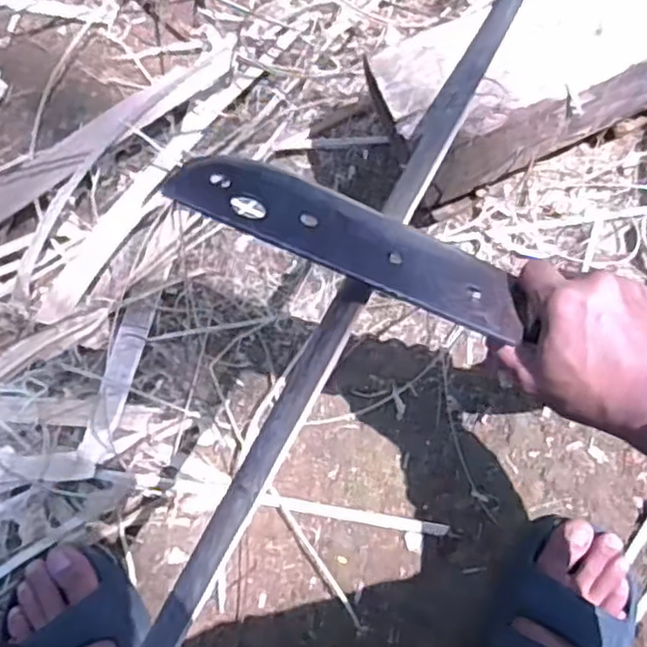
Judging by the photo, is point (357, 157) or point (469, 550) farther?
point (357, 157)

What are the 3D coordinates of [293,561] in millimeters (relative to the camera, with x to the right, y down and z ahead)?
(-26, 213, 621)

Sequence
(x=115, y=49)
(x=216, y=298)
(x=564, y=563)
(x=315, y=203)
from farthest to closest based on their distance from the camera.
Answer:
1. (x=115, y=49)
2. (x=216, y=298)
3. (x=564, y=563)
4. (x=315, y=203)

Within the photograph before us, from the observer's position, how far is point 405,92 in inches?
21.84

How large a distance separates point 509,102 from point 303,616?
1.537 feet

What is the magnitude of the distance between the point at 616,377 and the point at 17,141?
64.3cm

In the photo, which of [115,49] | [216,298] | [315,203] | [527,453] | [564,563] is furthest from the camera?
[115,49]

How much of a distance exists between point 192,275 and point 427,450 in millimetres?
280

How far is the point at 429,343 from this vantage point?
64.9 cm

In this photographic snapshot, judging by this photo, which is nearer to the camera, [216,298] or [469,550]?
[469,550]

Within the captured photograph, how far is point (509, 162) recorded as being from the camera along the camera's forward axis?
58.8 cm

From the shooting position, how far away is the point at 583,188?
65.2 centimetres

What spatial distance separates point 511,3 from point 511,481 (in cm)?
39.8

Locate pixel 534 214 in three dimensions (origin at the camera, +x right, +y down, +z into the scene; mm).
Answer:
(203, -104, 652)

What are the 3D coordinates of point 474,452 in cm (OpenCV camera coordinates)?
(13.9, 11.8, 61.9)

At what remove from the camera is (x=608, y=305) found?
37.5 centimetres

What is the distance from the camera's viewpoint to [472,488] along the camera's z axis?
61.0cm

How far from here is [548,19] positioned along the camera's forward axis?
549 mm

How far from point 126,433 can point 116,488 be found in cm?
5.0

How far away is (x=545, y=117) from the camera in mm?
562

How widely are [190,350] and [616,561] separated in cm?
42.5

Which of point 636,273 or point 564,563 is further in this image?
point 636,273

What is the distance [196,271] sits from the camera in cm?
68.9
